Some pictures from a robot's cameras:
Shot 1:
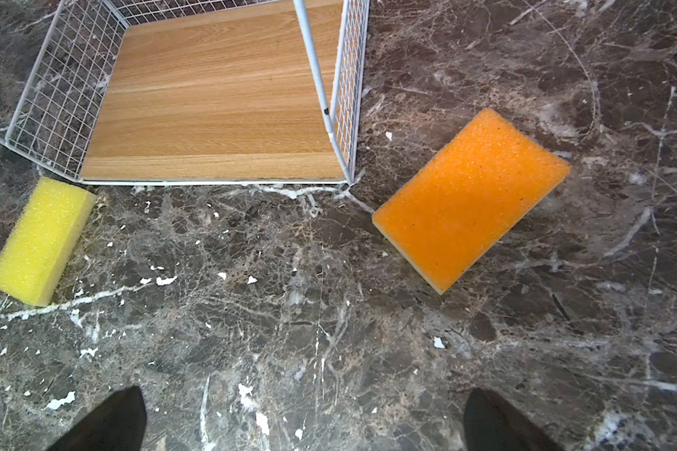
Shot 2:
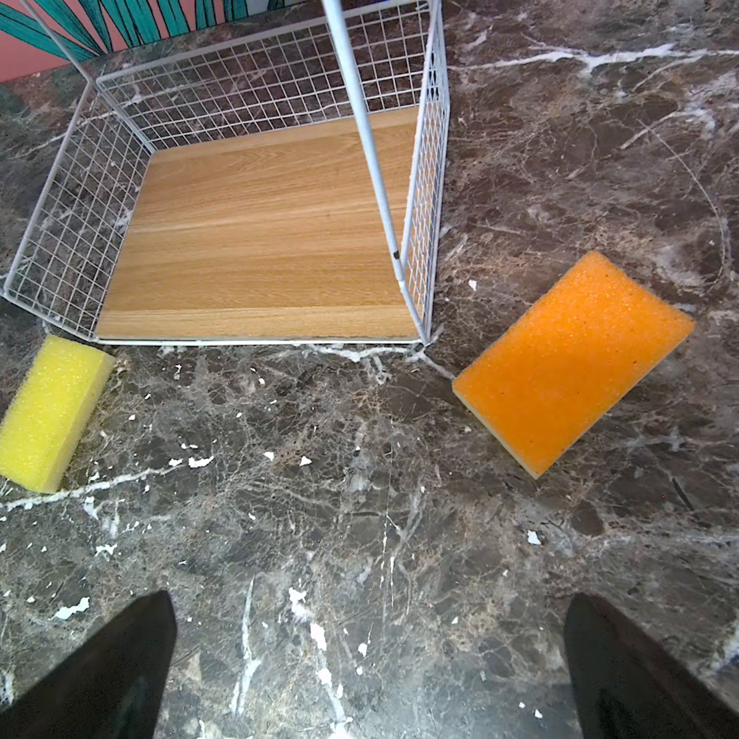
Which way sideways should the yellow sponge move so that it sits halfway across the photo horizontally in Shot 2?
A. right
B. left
A.
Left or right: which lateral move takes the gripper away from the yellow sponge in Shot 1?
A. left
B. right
B.
